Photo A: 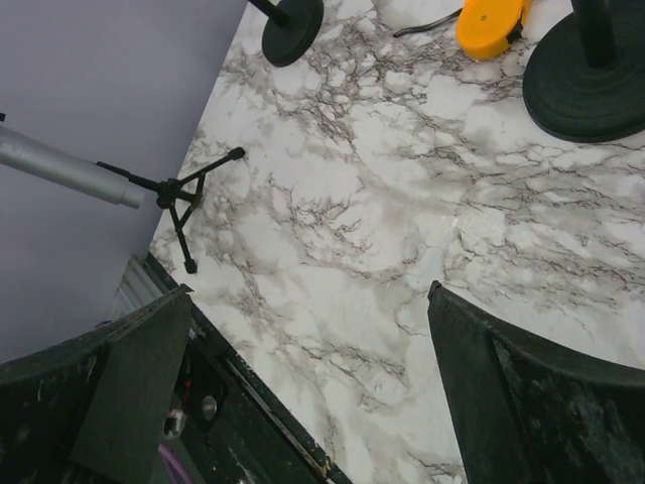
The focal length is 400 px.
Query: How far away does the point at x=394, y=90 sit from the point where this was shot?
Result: 16.4 in
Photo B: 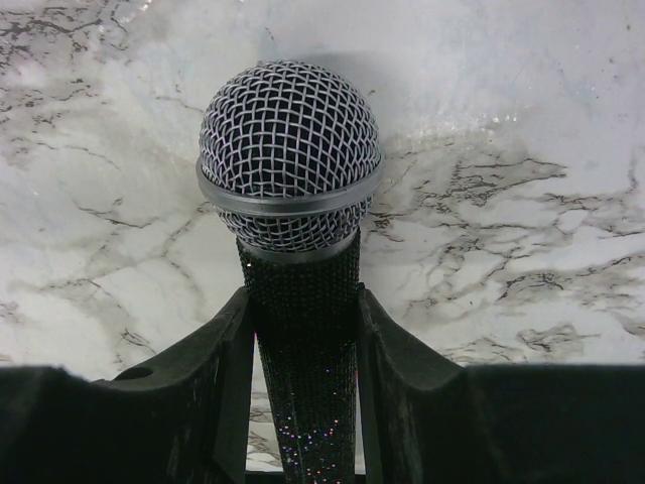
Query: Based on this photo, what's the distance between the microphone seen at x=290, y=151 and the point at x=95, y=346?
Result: 7.0 in
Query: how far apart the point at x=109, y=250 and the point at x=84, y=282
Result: 1.0 in
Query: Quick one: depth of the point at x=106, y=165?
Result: 5.8 in
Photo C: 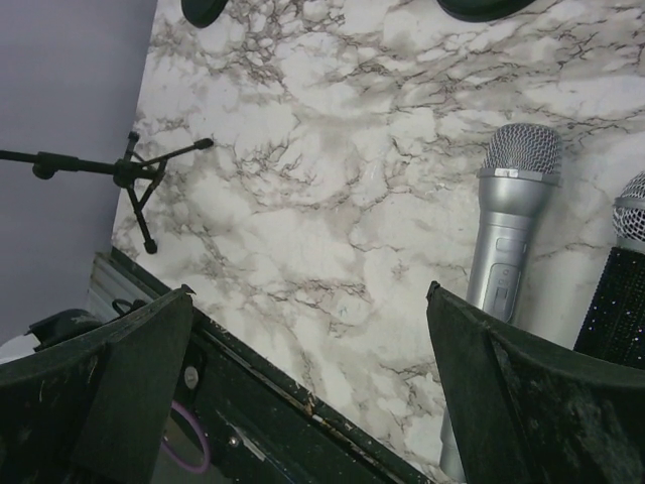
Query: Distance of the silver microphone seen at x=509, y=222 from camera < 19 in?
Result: yep
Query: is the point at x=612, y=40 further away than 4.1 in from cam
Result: yep
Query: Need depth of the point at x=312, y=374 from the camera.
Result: 14.9 in
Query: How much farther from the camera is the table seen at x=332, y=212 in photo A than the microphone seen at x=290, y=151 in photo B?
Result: 14.0 in
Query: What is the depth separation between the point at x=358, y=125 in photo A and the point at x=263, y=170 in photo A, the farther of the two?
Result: 3.8 in
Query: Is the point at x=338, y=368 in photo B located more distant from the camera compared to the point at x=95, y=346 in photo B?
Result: nope
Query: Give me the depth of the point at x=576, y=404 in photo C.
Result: 2.4 in
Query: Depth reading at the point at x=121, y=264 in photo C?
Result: 26.5 in
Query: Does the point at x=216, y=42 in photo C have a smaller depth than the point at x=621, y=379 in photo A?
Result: nope
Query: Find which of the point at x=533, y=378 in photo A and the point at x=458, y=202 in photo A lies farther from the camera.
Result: the point at x=458, y=202 in photo A
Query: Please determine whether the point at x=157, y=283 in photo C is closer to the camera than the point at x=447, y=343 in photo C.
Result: nope
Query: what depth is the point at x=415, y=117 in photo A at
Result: 15.5 in
